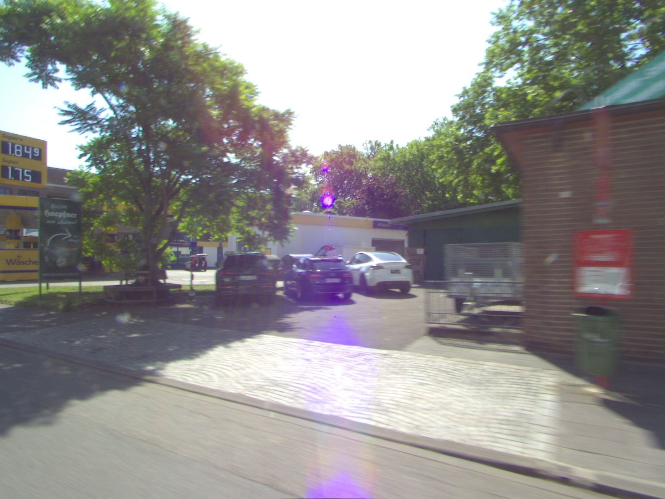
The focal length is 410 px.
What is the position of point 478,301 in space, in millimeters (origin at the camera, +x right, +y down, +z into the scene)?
(2839, 969, 7968)

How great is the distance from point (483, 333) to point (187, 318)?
22.0 feet

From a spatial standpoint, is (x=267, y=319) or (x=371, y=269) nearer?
(x=267, y=319)

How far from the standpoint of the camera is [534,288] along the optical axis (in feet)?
20.7

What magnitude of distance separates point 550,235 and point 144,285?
36.5 ft

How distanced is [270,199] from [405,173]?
123 feet

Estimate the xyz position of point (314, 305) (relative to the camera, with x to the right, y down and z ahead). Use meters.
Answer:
(-0.56, 1.64, 12.27)

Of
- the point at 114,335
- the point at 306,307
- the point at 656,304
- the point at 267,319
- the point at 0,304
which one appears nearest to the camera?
the point at 656,304

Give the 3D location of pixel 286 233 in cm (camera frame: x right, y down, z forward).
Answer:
(-183, -62, 1600)

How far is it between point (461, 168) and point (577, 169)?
16406 millimetres

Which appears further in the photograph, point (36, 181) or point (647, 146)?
point (36, 181)

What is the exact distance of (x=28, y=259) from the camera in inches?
630

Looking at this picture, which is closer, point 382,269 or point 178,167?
point 178,167

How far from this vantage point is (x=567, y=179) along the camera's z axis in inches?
242

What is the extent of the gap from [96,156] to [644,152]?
15.8 metres

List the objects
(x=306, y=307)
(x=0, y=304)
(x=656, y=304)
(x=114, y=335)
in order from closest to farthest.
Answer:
1. (x=656, y=304)
2. (x=114, y=335)
3. (x=306, y=307)
4. (x=0, y=304)

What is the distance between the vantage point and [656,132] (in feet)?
18.6

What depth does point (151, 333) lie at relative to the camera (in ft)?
27.1

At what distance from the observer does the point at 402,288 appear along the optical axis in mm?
15525

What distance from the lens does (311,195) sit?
191 ft

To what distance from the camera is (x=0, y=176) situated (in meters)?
17.3

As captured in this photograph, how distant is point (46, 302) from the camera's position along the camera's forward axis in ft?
39.8

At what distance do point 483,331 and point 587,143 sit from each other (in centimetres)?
325
